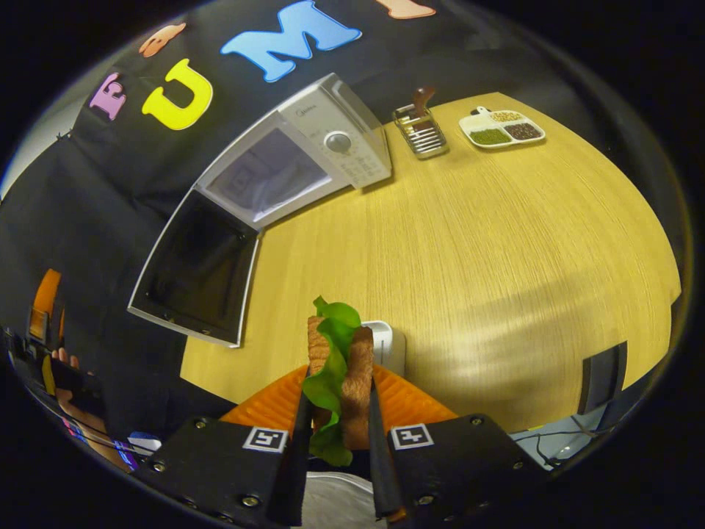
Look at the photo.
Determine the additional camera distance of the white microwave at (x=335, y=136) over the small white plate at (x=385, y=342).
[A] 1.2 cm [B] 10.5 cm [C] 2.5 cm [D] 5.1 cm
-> B
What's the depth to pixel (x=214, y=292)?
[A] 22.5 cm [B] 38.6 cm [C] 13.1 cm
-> B
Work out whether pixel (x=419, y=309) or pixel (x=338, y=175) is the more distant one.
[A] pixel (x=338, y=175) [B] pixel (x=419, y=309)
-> A
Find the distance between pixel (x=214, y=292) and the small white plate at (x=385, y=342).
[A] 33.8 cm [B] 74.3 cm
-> A
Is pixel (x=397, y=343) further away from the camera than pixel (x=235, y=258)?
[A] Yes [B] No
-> B
